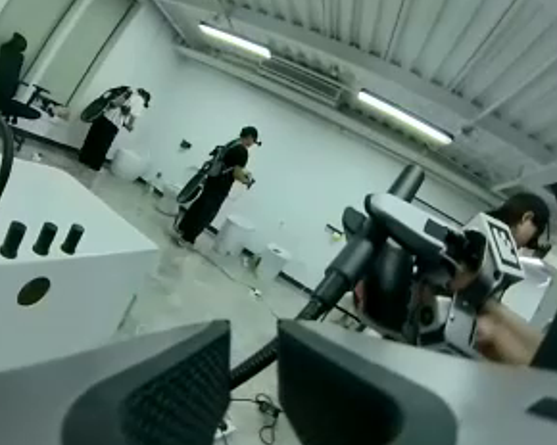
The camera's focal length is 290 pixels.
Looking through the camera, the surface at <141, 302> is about 1.78 meters away.
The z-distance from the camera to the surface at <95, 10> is 2.79 meters.
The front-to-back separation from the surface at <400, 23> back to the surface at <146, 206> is 1.65 meters.
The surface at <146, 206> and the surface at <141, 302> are 2.23 meters apart.
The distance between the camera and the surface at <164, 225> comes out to 3.43 meters.
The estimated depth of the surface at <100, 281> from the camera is 0.90 meters.
